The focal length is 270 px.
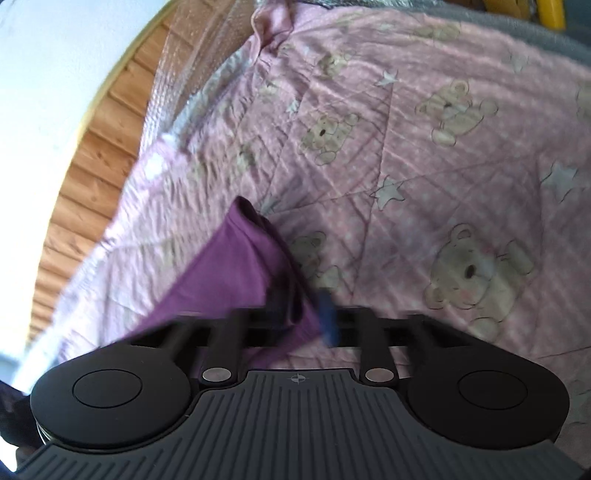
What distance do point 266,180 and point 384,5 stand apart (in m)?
0.299

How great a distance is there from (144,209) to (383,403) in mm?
529

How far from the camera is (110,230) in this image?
50.6 cm

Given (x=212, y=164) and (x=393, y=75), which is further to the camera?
(x=212, y=164)

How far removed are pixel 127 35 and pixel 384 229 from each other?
55.4 cm

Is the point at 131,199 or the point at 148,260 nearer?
the point at 148,260

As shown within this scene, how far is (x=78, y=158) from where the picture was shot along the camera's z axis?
420 mm

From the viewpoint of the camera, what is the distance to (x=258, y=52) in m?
0.400

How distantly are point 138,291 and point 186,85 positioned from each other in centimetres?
37.3

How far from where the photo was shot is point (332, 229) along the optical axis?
0.617ft

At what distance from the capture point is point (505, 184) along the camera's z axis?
123 mm

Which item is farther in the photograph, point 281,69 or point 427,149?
point 281,69

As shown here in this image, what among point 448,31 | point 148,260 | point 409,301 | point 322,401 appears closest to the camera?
point 322,401

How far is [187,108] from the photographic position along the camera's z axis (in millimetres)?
419

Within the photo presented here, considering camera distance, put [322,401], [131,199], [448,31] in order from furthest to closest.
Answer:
1. [131,199]
2. [448,31]
3. [322,401]

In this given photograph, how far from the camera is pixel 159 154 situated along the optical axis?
0.432 m

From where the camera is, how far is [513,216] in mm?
116

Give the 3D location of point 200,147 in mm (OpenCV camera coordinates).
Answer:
(-158, -138, 394)

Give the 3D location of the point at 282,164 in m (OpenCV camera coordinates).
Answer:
(-0.019, -0.066, 0.247)

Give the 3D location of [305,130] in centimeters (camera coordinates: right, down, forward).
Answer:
(0.3, -9.9, 24.6)

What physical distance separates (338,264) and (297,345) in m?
0.058

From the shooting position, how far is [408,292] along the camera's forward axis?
0.143 meters

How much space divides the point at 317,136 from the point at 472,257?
0.165 m
